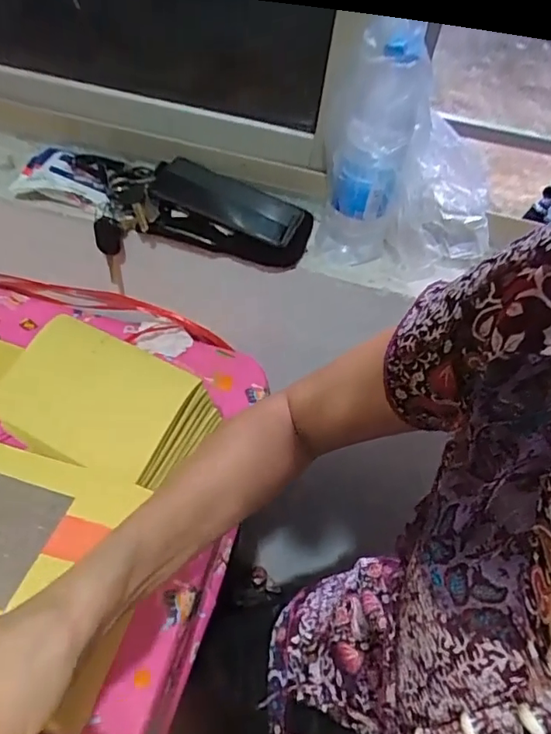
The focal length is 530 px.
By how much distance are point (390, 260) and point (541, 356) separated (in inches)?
14.55

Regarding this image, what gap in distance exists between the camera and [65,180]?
618 millimetres

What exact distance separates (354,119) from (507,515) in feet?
1.21

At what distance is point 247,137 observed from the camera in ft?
2.00

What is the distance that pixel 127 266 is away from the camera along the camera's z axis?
0.64 metres

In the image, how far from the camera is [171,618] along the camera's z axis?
1.448 feet

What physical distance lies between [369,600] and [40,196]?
0.57 meters

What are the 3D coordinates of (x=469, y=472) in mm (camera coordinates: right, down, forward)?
(101, 55, 277)

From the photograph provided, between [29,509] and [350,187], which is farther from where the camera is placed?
[350,187]

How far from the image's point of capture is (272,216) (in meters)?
0.69

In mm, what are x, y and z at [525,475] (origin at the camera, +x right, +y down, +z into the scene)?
(114, 49, 242)

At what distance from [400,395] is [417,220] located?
0.30 m

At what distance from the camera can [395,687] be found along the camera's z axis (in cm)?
34.1

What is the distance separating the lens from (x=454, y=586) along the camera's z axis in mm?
268

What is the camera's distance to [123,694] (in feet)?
1.30

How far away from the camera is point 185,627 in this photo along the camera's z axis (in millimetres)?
445

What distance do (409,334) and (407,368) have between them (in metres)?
0.02

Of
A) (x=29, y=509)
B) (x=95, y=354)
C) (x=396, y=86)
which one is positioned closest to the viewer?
(x=29, y=509)

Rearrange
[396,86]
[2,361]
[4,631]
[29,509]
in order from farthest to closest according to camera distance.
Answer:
[2,361], [396,86], [29,509], [4,631]

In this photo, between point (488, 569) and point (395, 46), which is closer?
point (488, 569)

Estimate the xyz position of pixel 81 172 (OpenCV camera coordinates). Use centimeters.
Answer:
(-22.8, -22.8, 62.1)

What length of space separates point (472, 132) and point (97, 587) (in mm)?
615

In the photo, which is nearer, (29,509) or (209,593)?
(29,509)
